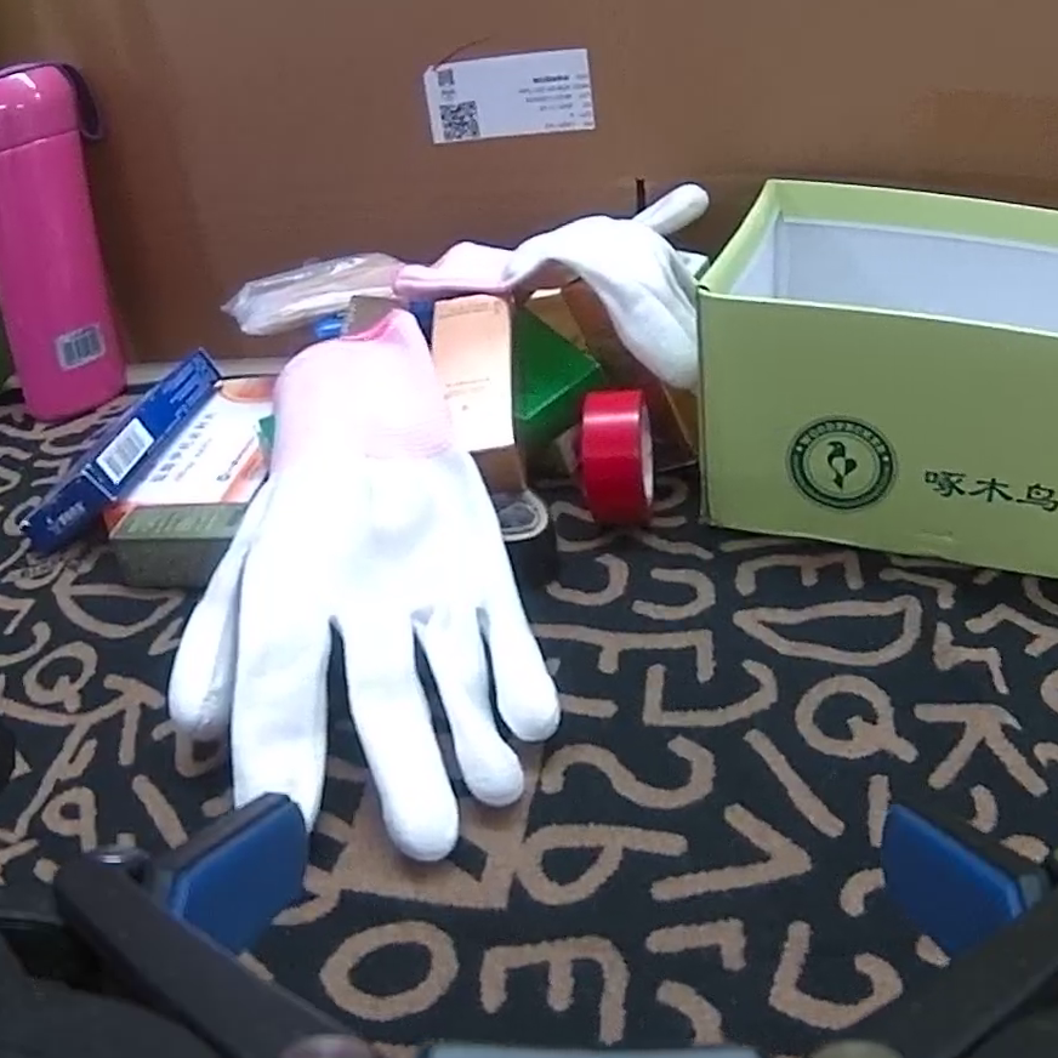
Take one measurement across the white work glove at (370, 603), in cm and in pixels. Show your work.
Real size ~ 10.1 cm
Endpoints: (170, 688), (505, 547)
Size in the image = sqrt((505 - 170)**2 + (688 - 547)**2) = 363 px
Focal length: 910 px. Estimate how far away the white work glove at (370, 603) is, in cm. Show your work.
Depth = focal length * real size / size in the image = 910 * 10.1 / 363 = 25.3 cm
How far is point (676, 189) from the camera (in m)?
0.383
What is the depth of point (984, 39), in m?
0.324
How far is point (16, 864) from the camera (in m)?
0.206
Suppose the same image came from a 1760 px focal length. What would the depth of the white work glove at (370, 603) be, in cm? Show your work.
Depth = focal length * real size / size in the image = 1760 * 10.1 / 363 = 49.0 cm
